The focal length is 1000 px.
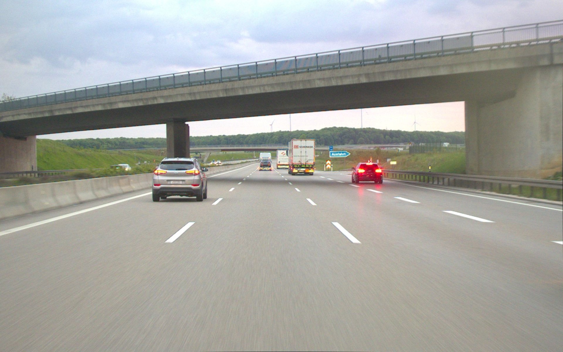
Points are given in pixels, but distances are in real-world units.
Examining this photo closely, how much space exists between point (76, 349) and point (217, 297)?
3201mm

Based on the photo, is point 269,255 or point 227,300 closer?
point 227,300

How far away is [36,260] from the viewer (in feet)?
48.4

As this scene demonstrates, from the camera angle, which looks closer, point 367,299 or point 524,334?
point 524,334

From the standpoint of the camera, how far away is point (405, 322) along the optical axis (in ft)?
30.6

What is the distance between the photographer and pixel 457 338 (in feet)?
27.8

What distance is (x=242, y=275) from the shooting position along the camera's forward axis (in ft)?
42.8

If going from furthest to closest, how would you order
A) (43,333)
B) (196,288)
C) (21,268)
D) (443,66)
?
1. (443,66)
2. (21,268)
3. (196,288)
4. (43,333)

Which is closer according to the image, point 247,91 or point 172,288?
point 172,288

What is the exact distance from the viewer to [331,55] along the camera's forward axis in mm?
64650

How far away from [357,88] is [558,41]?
637 inches

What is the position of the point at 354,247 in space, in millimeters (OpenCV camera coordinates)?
(1271, 1275, 17113)

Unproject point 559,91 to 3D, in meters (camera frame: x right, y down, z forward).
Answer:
(14.28, -4.12, 51.25)

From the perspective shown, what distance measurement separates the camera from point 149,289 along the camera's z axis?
11584 mm

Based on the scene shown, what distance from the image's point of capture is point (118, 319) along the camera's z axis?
31.2ft

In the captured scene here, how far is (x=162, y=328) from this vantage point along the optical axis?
8840mm

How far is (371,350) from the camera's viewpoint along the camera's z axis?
7976mm

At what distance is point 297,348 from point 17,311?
10.8ft

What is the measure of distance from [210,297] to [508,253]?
6.88 m

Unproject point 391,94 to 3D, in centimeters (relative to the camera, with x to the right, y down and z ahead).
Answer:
(731, -508, 6547)

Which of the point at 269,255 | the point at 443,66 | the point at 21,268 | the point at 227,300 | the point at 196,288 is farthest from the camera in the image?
the point at 443,66

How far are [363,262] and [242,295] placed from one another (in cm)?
412

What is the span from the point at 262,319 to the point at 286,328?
439 millimetres
